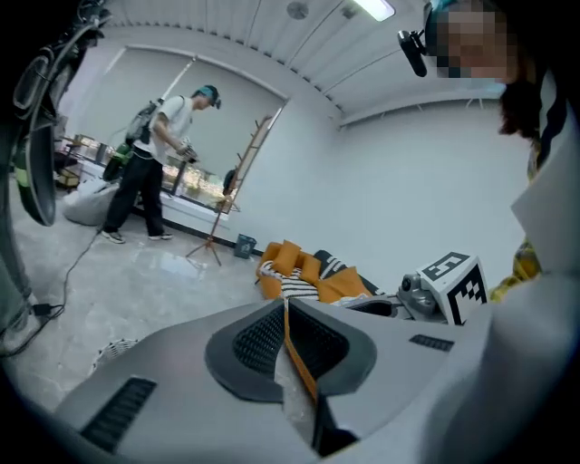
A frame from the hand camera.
what depth is the point at (372, 121) at
Give it in m. Number only. 1.54
What is the distance between the point at (250, 154) and the point at (372, 121), measured point to point, in m? Number only. 1.91
how far apart the point at (297, 132) and the point at (404, 283)
Give it in m. Number only. 2.32
Report the depth value at the point at (296, 211). Give it in m. Number only. 2.19
How much distance separates the camera from the point at (297, 132), in m? Number only. 1.83
What's the distance between the point at (272, 272) and the point at (306, 128), in m? Number only. 2.16
depth of the point at (306, 128)
Give it in m. Number only. 1.85
